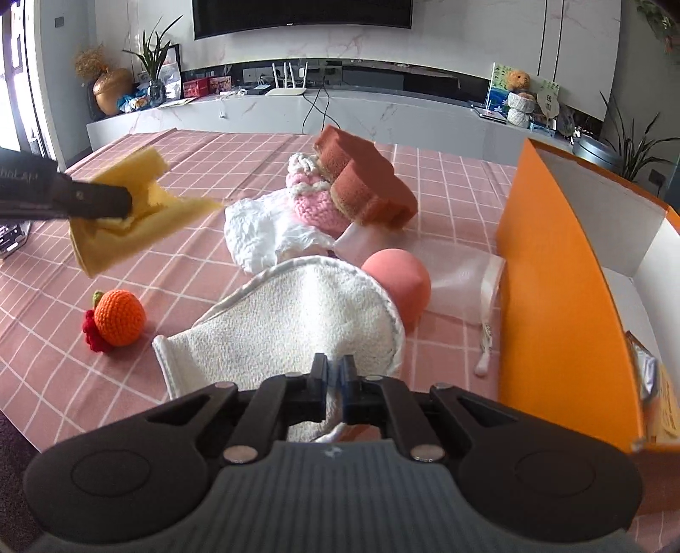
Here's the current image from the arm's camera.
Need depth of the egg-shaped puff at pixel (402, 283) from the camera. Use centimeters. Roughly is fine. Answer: 20 cm
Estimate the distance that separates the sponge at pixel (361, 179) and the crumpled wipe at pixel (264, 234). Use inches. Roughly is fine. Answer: 4 in
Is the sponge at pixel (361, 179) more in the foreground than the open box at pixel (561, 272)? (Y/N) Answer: N
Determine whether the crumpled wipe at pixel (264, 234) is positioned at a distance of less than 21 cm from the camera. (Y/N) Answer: N
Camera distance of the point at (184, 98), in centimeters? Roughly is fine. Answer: 154 cm
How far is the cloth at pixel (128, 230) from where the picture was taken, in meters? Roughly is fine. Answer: 0.14 m
